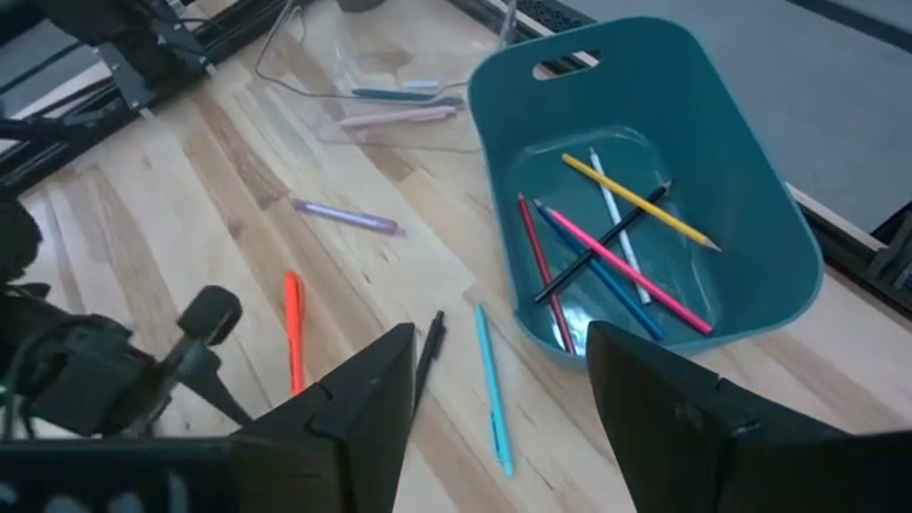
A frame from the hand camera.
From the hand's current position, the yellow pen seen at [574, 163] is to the right.
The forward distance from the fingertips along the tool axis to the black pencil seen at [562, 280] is 281 mm.
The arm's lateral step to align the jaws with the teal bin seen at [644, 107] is 166 mm right.
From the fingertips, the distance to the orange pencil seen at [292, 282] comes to 398 mm.
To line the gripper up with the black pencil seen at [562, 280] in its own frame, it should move 82 mm right and 105 mm down.
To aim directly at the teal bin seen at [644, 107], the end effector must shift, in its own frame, up.
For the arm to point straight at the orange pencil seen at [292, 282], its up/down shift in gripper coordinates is 131 mm down.
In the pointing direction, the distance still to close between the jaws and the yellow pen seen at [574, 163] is 367 mm.
